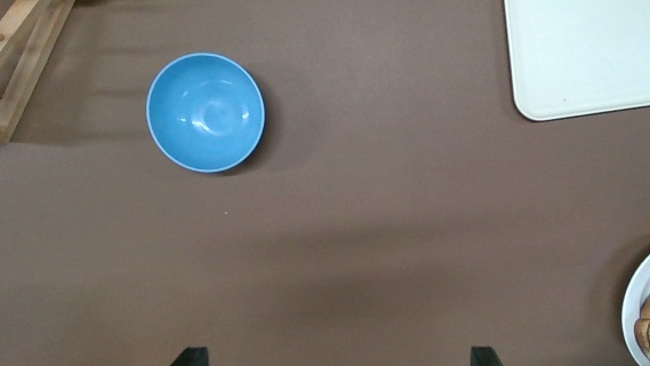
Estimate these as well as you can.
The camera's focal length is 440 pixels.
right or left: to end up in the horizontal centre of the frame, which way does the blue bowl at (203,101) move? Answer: Right
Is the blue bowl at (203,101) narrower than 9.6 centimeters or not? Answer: Nope
